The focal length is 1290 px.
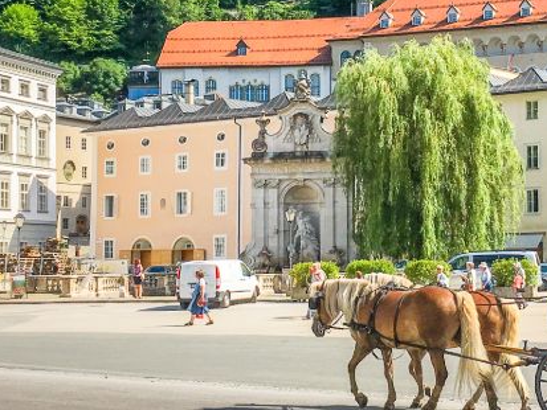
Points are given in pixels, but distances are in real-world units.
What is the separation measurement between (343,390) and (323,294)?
2.08m

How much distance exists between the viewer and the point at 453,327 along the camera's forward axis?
489 inches

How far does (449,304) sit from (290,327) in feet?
59.8

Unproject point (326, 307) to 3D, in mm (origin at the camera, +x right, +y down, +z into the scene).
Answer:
(582, 1128, 14214)

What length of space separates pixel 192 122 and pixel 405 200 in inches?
1397

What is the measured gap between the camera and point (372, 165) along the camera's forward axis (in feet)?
151

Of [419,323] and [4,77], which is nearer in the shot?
[419,323]

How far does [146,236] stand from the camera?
80242mm

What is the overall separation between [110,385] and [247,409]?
3.99 meters

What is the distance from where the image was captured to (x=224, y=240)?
76356 mm

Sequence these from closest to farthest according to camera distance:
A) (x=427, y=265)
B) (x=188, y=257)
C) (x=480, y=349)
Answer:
(x=480, y=349)
(x=427, y=265)
(x=188, y=257)

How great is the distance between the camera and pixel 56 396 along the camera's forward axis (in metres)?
15.5

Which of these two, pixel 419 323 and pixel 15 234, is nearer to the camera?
pixel 419 323

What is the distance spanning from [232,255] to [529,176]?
19.0m

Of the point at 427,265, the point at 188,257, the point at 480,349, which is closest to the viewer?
the point at 480,349

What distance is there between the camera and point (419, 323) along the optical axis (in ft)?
41.6

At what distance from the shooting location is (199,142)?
7835 cm

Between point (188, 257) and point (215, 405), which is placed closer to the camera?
point (215, 405)

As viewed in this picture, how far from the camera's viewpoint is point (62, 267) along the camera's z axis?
62.0 m

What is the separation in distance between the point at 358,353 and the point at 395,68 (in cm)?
3412

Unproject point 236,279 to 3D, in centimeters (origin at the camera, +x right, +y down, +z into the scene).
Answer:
(-118, 240, 4186)

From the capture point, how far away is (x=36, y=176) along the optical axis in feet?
268

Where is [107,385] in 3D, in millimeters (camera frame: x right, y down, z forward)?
(-2143, 2356, 17141)
